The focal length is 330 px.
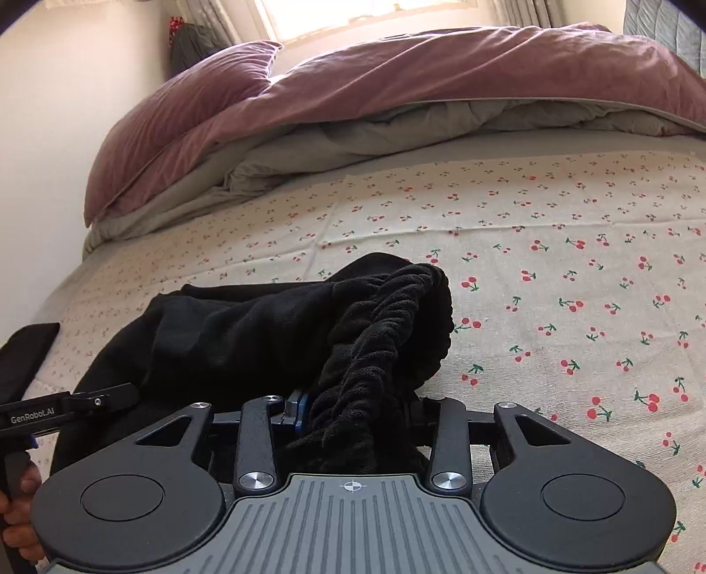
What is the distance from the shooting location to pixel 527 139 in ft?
1.40

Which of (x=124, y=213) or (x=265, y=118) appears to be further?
(x=124, y=213)

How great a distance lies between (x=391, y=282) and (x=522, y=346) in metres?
0.11

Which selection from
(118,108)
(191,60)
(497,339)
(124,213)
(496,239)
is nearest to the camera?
(497,339)

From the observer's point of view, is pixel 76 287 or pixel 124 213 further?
pixel 124 213

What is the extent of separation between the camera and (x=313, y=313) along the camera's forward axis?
13.2 cm

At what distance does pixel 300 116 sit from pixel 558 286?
46.2 cm

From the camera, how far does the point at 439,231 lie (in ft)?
0.97

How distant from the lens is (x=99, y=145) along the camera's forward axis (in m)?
1.26

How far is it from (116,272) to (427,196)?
58.2 centimetres

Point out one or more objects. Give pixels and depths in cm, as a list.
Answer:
- pants (230, 336): 15.2 cm

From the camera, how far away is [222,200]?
56.6cm

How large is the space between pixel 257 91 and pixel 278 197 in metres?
0.26

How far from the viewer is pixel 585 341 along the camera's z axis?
0.547 ft

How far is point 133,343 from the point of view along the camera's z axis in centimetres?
19.2

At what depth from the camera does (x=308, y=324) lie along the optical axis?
13.3cm

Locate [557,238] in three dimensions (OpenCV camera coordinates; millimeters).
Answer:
(176, -57, 241)

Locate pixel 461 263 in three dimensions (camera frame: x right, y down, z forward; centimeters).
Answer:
(8.7, -3.4, 25.6)
